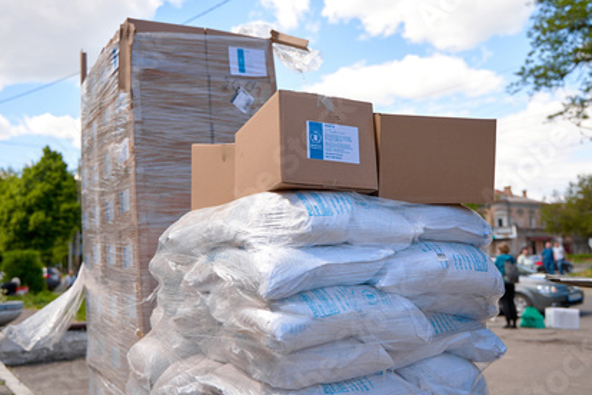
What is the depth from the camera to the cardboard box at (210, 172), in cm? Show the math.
Opposite edges: (212, 143), (212, 206)
Real size across the view: about 32.4 cm
Apparent size = 206 - 143 = 63 px
Focal length: about 540 px
Distance = focal length * real size / apparent size = 540 * 32.4 / 63 = 277.7 cm
